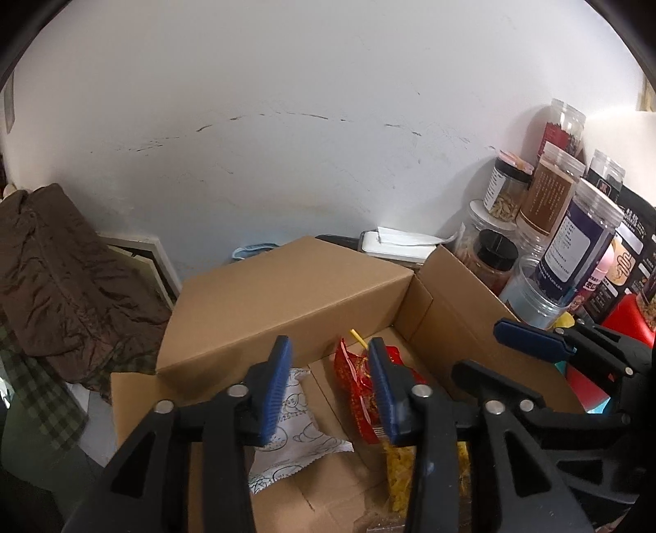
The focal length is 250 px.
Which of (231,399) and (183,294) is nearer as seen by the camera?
(231,399)

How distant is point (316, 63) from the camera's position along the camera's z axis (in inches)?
9.60

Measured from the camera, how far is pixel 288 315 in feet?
0.610

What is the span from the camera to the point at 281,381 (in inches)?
3.61

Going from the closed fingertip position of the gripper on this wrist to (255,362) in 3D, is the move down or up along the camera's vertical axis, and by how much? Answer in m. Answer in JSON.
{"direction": "down", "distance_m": 0.033}

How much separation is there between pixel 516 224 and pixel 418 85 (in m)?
0.218

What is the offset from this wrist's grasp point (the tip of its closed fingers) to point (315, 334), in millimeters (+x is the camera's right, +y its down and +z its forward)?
(-9, 12, 73)

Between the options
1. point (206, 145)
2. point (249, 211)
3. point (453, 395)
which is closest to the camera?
point (453, 395)

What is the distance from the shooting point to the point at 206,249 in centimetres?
54.0

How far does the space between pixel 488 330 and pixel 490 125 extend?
28.0cm

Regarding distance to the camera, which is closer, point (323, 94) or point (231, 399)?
point (231, 399)

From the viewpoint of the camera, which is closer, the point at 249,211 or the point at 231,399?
the point at 231,399

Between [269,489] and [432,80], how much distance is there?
0.477 m

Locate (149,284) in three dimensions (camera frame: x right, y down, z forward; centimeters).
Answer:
(-52.1, 2.1, 60.4)

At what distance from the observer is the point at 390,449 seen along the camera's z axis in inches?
6.46

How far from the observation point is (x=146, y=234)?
55.1 cm

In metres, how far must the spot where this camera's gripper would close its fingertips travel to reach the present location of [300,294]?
0.091

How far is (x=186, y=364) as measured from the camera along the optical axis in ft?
0.496

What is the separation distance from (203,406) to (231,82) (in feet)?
1.337

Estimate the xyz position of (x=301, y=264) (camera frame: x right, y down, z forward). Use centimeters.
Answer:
(-3.0, -1.5, 29.5)

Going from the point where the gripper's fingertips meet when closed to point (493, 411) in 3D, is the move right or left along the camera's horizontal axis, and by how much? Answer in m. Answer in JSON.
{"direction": "right", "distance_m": 0.053}

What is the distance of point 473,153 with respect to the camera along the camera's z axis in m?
0.281

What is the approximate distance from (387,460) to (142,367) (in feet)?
1.944

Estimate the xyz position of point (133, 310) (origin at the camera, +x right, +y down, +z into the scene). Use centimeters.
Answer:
(-49.7, 8.5, 49.9)

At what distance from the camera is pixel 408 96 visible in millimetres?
254

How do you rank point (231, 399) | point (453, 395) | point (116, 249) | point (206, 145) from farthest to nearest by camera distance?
point (116, 249) > point (206, 145) > point (453, 395) > point (231, 399)
